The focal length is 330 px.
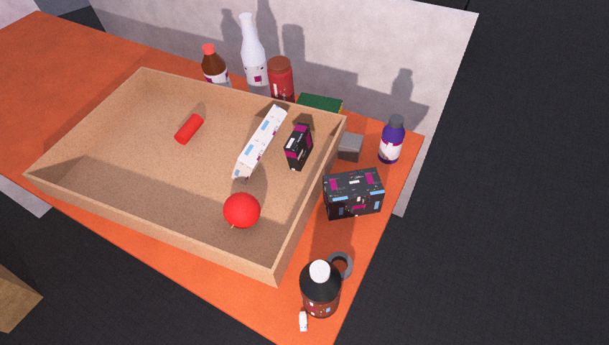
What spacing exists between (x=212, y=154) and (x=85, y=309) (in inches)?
41.48

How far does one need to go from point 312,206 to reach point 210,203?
0.738ft

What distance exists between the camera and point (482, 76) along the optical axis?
2.113 metres

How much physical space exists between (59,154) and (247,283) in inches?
21.52

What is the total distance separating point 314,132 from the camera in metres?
0.845

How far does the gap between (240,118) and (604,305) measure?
151.9cm

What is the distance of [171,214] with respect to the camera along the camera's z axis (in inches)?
28.35

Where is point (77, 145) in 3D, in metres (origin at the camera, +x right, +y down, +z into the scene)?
(-0.552, -0.066, 0.811)

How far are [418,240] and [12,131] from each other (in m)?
1.472

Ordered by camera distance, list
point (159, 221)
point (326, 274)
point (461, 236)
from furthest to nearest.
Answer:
point (461, 236), point (159, 221), point (326, 274)

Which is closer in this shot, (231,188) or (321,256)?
(321,256)

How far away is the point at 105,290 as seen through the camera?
4.616 feet

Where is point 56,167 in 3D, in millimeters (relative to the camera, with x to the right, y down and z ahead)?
(-578, -13, 776)

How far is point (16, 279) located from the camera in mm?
1370

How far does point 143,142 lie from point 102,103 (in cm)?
13.8

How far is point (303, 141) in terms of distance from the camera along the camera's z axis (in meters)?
0.746

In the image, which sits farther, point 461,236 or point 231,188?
point 461,236

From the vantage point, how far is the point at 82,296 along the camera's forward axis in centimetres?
139.5

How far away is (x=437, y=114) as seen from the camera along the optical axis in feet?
3.395

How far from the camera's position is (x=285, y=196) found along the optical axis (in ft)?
2.405

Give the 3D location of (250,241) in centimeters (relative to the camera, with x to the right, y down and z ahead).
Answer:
(-11.0, 13.9, 67.3)

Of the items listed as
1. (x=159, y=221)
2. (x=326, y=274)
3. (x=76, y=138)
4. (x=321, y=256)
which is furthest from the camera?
(x=76, y=138)

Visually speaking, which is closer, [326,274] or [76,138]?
[326,274]
